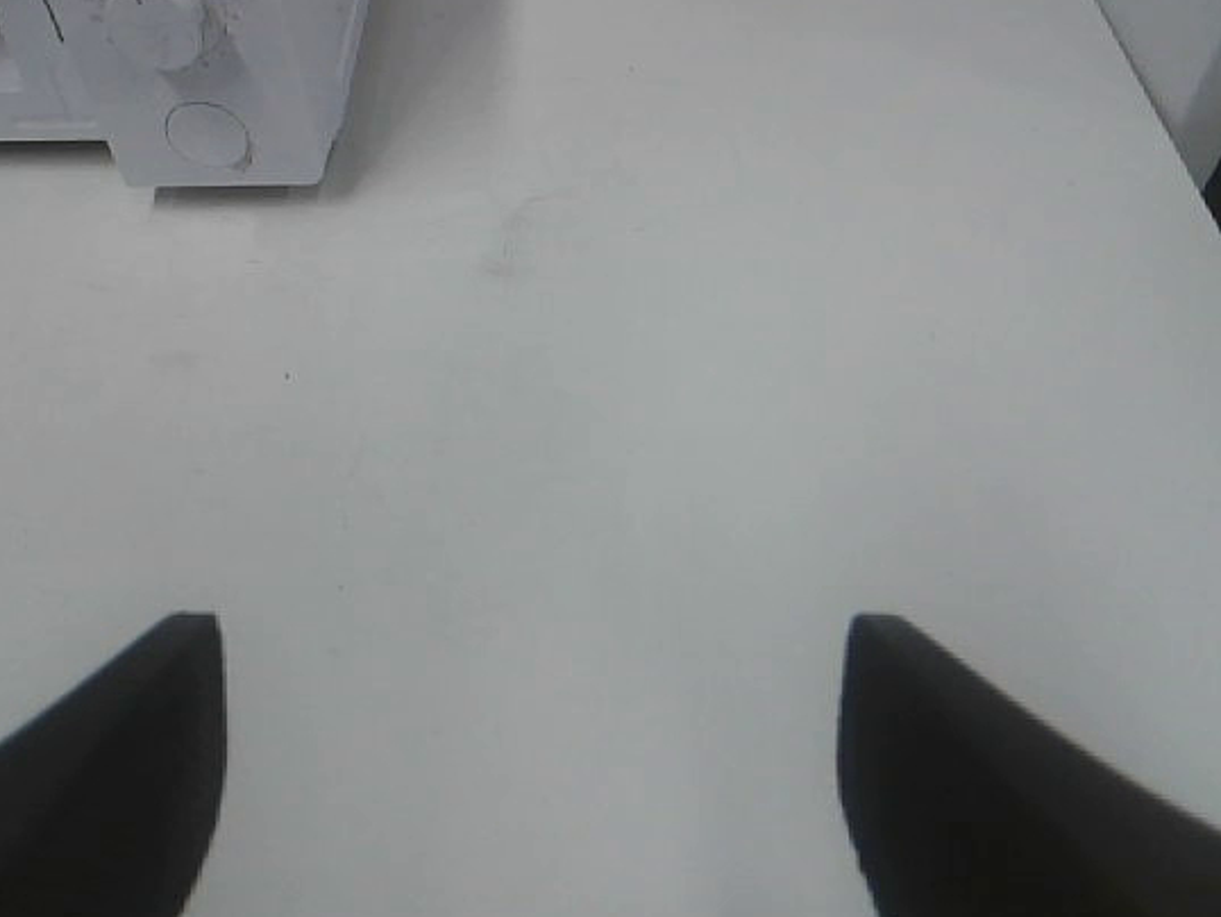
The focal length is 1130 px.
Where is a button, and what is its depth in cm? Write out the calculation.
Position in the image: (205, 132)
Opposite edges: (166, 135), (248, 135)
Span in pixels = 248 − 166 = 82 px
Real span ≈ 3.6 cm
Depth = focal length × real span ÷ span in pixels = 1130 × 3.6 ÷ 82 = 49.6 cm
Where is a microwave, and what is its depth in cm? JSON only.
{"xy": [175, 30], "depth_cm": 43.9}
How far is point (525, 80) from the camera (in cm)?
58.7
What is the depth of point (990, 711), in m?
0.098
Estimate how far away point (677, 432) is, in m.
0.436
